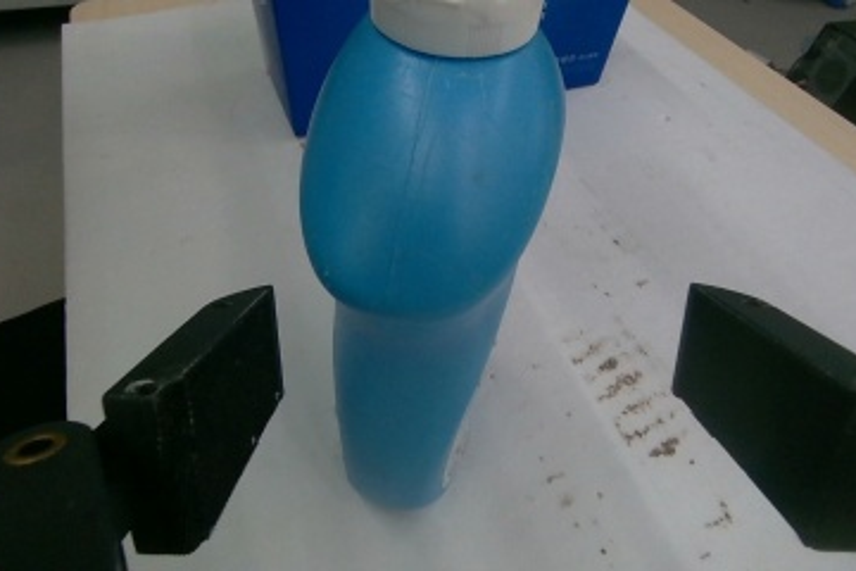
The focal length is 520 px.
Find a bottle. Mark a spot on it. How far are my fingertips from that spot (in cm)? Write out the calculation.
Where the fingertips would meet: pixel (472, 315), depth ≈ 11.2 cm
Bottle: pixel (429, 239), depth ≈ 9.3 cm
Forward = object depth - fingertip depth = 9.3 - 11.2 = -1.9 cm
Right of the fingertips ≈ -0.9 cm
Down from the fingertips ≈ -1.5 cm
Distance = sqrt(forward^2 + right^2 + down^2) = sqrt((-1.9)^2 + (-0.9)^2 + (-1.5)^2) = 2.6 cm
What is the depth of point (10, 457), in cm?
5.9
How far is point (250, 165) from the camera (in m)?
0.329
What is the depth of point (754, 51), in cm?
177.4
